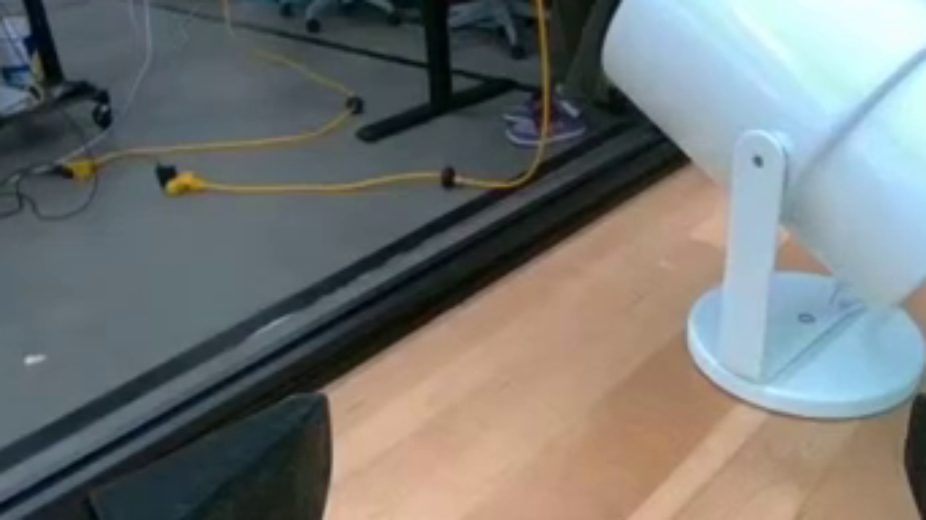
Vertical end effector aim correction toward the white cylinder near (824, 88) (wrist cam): Up
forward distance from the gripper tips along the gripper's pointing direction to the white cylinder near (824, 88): 20.6cm
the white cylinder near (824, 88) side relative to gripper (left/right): Right
